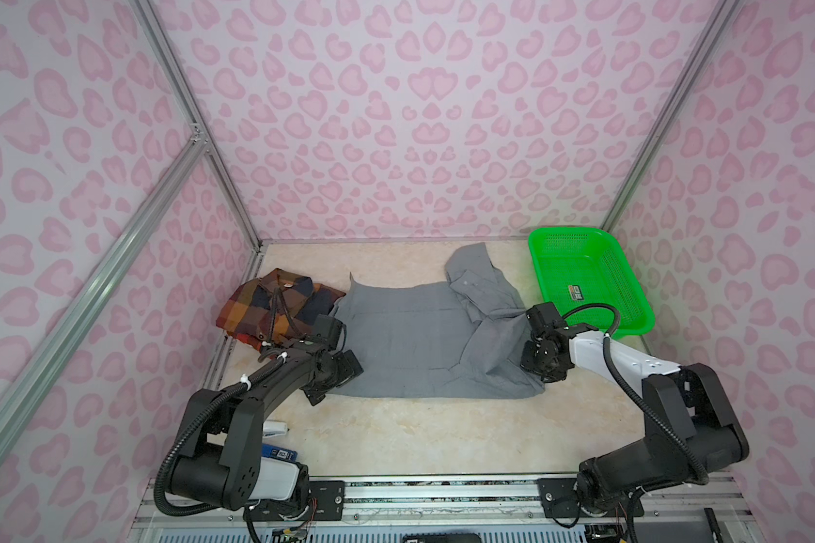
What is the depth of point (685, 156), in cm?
90.1
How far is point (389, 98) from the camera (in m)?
0.912
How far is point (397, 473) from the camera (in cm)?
79.0
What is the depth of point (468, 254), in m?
1.181
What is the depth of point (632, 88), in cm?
88.9
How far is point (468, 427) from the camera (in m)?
0.844
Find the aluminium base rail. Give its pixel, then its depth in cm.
(496, 510), 74.0 cm
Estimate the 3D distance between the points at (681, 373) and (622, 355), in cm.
7.8
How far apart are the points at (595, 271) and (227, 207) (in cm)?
115.6
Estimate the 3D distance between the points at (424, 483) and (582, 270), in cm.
78.6
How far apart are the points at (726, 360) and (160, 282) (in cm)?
127.5
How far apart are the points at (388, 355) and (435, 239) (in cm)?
46.1
